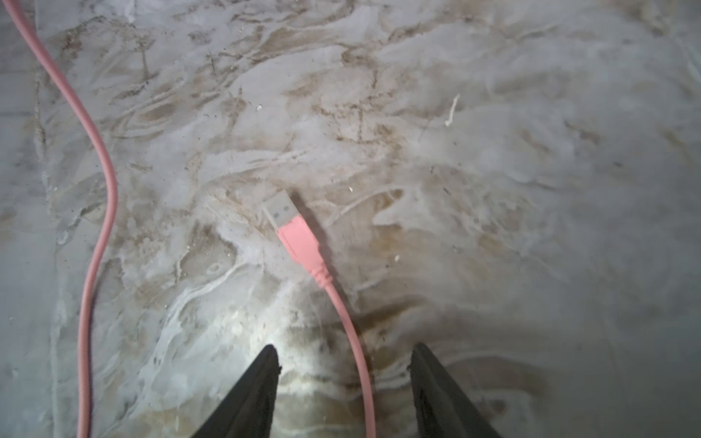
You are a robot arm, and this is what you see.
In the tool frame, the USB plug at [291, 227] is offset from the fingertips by 1.0 in to the left, 1.1 in up and 1.8 in forward.
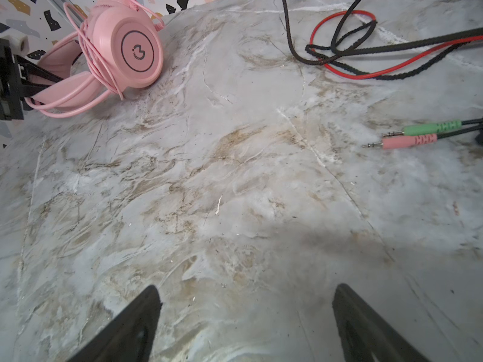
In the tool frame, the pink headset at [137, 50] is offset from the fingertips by 6.3 in to the left, 4.4 in up and 11.7 in forward.
